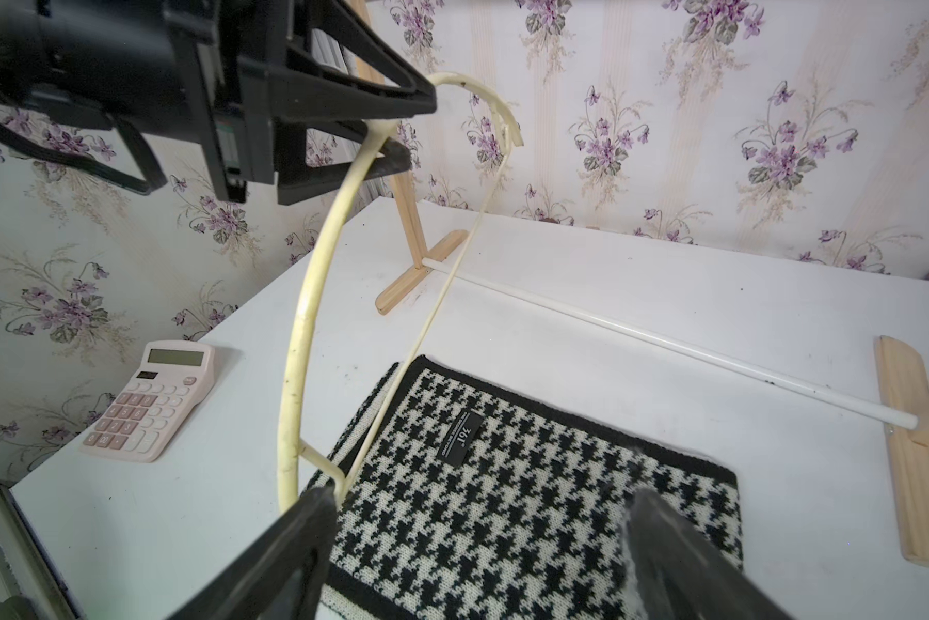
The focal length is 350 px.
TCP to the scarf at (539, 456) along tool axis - 176 millimeters
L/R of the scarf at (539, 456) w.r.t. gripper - right
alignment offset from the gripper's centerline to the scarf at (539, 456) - right 60 millimeters, down 178 millimeters
